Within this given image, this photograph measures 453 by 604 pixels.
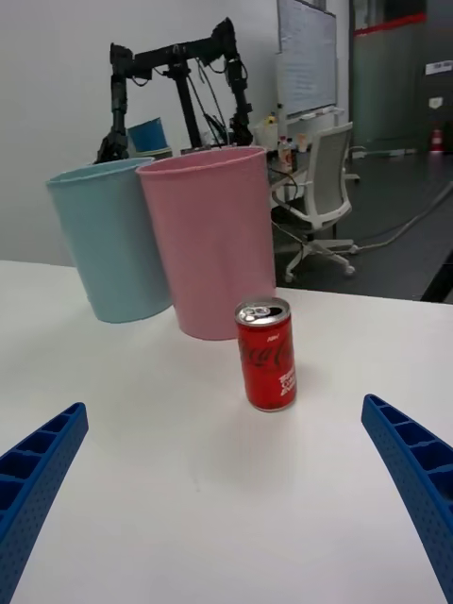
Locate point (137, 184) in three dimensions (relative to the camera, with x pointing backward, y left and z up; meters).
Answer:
(-0.503, 0.116, 0.164)

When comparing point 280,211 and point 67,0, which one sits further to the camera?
point 280,211

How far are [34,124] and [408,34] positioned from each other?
6.111 meters

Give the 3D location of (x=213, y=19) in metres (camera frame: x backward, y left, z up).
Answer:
(-2.641, 0.067, 2.065)

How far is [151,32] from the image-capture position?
2138mm

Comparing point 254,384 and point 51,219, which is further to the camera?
point 51,219

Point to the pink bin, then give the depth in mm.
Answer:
(209, 240), 427 mm

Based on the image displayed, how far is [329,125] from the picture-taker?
4.432 meters

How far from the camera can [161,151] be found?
2028 mm

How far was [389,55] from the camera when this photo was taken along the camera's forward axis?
5650mm

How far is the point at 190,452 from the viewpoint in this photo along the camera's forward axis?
337 mm

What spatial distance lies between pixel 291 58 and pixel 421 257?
205.6cm

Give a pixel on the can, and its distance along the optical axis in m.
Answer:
(265, 353), 0.332 m

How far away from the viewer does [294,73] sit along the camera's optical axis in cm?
330.0

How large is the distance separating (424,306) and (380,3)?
23.513 feet

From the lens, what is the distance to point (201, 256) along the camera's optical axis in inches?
17.22

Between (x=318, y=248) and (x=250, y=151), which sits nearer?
(x=250, y=151)

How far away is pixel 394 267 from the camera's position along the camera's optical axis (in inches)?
100.21

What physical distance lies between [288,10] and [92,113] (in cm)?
222.8
